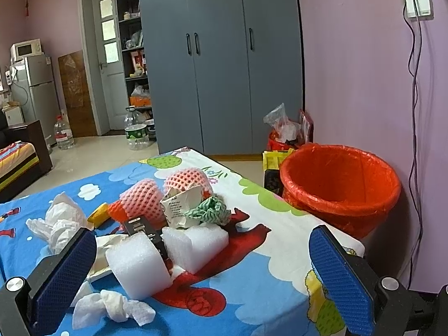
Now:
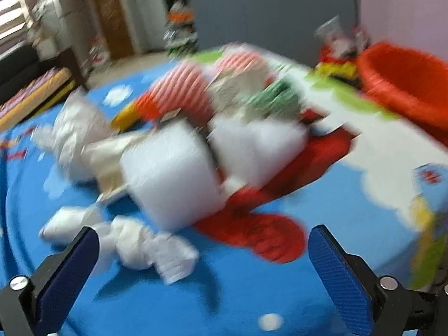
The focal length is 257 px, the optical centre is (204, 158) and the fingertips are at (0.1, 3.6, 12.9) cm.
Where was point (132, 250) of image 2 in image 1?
[115, 309]
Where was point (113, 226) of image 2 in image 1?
[101, 295]
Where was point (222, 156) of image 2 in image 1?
[170, 252]
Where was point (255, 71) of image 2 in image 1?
[195, 189]
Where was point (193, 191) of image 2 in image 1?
[152, 275]
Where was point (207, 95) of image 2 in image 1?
[161, 206]
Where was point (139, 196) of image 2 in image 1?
[117, 278]
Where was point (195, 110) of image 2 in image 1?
[152, 217]
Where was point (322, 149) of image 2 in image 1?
[241, 243]
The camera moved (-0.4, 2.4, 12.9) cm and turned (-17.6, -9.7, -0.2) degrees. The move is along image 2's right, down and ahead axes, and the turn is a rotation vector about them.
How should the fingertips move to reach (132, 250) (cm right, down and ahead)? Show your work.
Match in image 1: (115, 309)
Lens distortion: too large to triangulate
Depth by eye ~ 17.3 cm
Right of the camera ~ -5.2 cm
Down from the camera ~ 6.7 cm
From the fingertips = (right, down, depth) - fingertips = (-5.2, 6.7, 17.3) - (0.1, 3.6, 12.9) = (-5.3, 3.1, 4.4) cm
Between the fingers? no
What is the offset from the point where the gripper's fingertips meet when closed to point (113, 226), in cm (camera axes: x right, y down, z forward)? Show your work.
Match in image 1: (101, 295)
Lens distortion: too large to triangulate
Depth by eye ~ 18.7 cm
Right of the camera ~ -7.1 cm
Down from the camera ~ 5.4 cm
From the fingertips = (right, down, depth) - fingertips = (-7.1, 5.4, 18.7) - (0.1, 3.6, 12.9) = (-7.2, 1.8, 5.8) cm
Between the fingers? no
